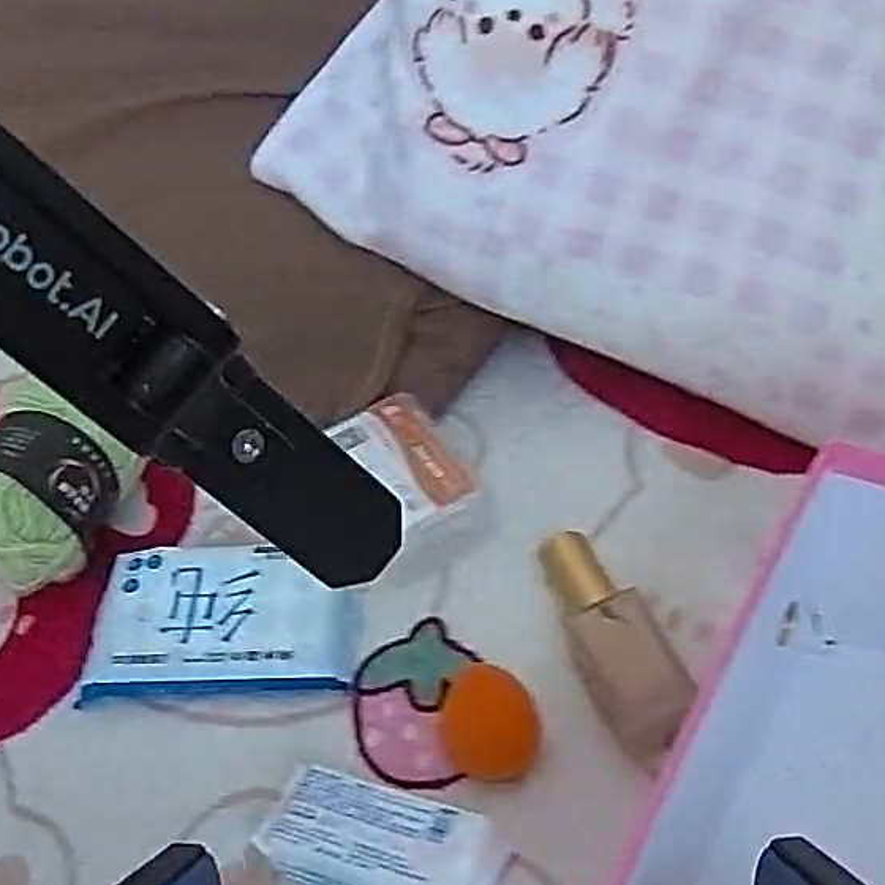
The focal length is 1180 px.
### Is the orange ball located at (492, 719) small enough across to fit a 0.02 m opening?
No.

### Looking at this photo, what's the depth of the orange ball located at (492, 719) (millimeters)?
450 mm.

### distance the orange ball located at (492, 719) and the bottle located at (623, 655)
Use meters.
0.064 m.

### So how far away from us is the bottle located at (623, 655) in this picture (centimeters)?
47.5 cm.

